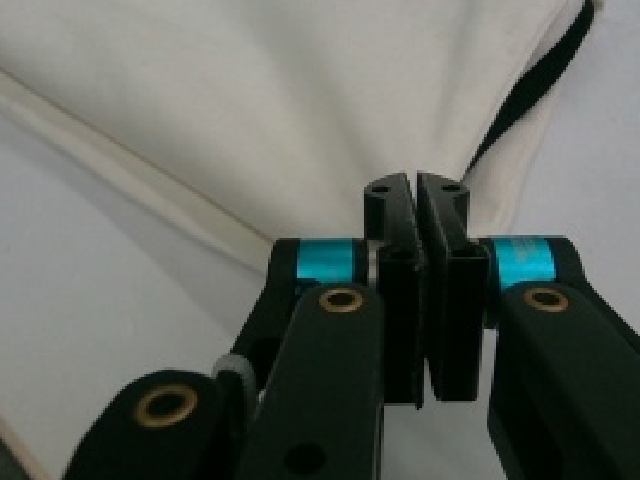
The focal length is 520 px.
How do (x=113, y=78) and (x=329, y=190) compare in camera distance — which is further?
(x=113, y=78)

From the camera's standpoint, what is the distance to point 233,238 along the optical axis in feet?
0.53

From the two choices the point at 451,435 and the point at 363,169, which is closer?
the point at 451,435

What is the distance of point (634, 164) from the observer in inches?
5.90

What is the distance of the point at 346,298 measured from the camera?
74 mm

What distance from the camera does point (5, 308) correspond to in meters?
0.16

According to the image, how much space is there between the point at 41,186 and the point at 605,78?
206mm

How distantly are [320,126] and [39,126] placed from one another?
0.405 feet

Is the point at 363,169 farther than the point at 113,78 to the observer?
No

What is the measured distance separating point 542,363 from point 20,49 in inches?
8.70

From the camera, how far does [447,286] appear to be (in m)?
0.08

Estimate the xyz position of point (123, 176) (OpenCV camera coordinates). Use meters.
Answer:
(-0.068, -0.022, 0.187)

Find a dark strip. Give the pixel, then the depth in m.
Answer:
(535, 78), 0.174 m

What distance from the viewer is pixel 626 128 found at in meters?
0.16

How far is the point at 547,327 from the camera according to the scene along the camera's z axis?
0.210 ft

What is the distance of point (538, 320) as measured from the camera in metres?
0.07

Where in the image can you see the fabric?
[216,66]

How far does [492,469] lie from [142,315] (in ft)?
0.32

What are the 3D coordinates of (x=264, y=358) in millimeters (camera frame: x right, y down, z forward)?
(-7, 16, 74)
